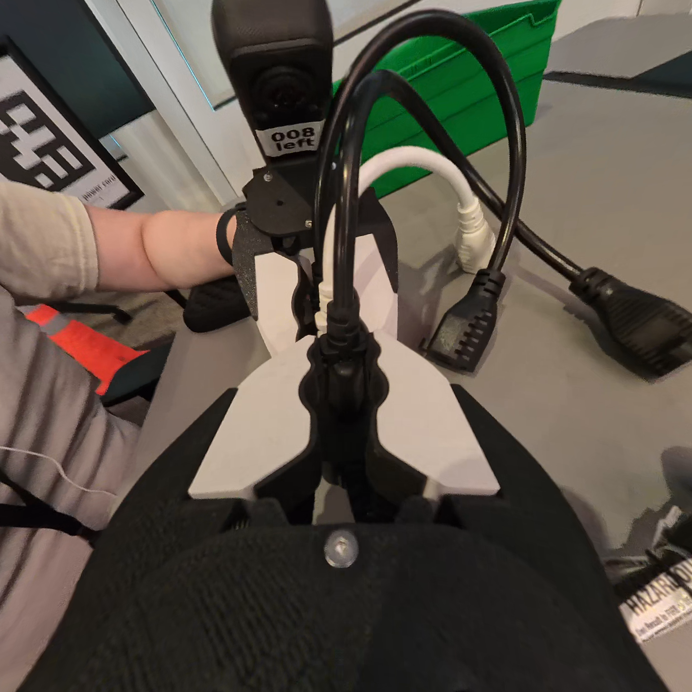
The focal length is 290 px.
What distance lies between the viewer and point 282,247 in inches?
7.41

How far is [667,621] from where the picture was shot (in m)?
0.087

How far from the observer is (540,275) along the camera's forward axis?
0.212 meters

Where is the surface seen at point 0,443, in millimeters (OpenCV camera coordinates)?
(-291, 82, 245)

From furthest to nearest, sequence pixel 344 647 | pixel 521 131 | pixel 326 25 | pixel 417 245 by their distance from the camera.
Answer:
pixel 417 245 > pixel 521 131 > pixel 326 25 > pixel 344 647

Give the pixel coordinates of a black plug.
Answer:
(338, 329)

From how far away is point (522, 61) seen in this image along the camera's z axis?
30.1cm

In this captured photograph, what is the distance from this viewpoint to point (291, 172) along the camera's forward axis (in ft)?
0.598

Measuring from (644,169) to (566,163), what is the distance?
0.204 feet

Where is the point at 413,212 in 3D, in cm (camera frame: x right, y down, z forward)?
(7.7, -15.0, 32.7)

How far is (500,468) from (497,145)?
0.423 meters

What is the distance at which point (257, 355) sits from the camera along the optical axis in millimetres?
269

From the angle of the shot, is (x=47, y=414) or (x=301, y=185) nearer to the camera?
(x=301, y=185)

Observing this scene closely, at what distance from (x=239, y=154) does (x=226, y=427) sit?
2920mm

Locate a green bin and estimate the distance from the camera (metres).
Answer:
(449, 86), 0.299 metres

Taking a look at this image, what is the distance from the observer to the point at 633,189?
230 mm

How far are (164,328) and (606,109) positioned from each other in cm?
219.5

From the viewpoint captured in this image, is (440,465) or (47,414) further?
(47,414)

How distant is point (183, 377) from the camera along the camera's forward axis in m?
0.290
